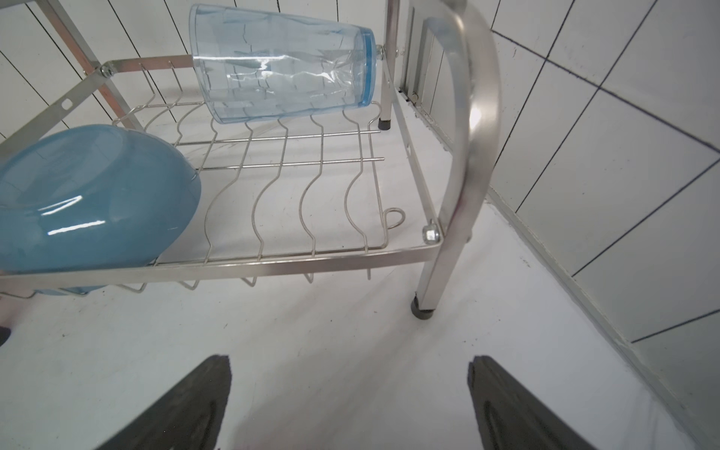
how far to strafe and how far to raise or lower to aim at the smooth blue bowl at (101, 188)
13.9cm left / 4.3cm up

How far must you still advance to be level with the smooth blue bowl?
About 6.8cm

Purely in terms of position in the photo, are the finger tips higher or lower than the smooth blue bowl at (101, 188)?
Lower

